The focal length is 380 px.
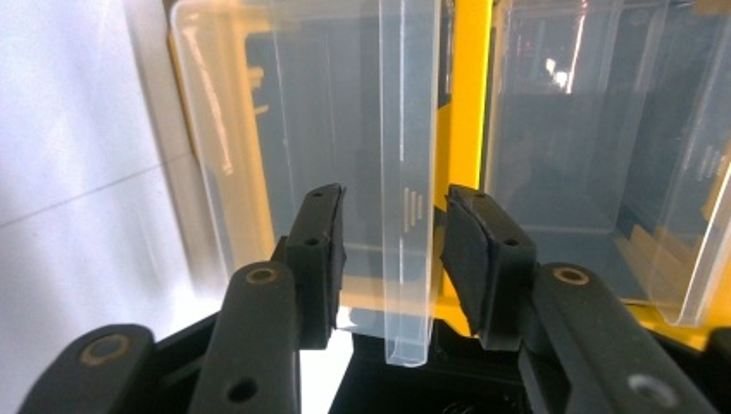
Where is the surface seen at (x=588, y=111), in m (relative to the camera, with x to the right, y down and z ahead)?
(0.109, -0.047, 0.182)

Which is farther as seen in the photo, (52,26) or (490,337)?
(52,26)

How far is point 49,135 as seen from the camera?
10.7 centimetres

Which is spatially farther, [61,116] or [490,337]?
[61,116]

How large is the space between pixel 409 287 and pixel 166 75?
12.4cm

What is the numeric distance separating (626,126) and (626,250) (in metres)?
0.061

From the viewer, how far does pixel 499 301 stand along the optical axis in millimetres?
77

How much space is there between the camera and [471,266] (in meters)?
0.086

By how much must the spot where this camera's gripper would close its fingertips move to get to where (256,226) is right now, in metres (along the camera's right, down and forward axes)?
(-0.060, 0.003, 0.063)

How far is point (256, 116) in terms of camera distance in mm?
161

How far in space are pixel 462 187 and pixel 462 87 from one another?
42 millimetres

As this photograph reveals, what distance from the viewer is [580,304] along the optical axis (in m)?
0.062

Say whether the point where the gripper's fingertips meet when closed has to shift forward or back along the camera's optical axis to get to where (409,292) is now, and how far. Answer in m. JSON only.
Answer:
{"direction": "forward", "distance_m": 0.024}

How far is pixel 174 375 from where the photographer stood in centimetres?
6.1

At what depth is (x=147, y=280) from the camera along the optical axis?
14.4 centimetres

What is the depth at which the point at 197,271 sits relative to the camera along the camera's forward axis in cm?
17.0

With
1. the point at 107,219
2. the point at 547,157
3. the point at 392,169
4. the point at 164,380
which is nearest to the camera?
the point at 164,380

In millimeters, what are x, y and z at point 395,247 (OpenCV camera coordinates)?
(10, 13, 118)

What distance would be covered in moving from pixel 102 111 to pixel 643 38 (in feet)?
0.719

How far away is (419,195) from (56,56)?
11.2 cm

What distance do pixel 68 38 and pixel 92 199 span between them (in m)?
0.048

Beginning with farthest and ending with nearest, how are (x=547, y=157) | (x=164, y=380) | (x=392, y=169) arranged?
(x=547, y=157) > (x=392, y=169) > (x=164, y=380)

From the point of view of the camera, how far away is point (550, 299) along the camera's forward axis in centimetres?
6.4

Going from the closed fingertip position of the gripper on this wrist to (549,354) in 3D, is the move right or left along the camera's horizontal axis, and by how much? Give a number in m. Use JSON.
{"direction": "right", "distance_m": 0.024}

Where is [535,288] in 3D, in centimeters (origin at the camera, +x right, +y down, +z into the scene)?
(3.2, 1.5, 7.0)

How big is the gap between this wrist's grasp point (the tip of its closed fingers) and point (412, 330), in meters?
0.049
